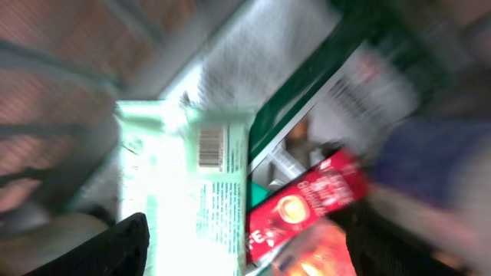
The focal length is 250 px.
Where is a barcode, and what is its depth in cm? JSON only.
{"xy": [210, 146], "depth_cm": 15.9}
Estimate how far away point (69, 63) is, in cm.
10.4
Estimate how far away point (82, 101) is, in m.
0.13
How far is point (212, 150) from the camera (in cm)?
16.0
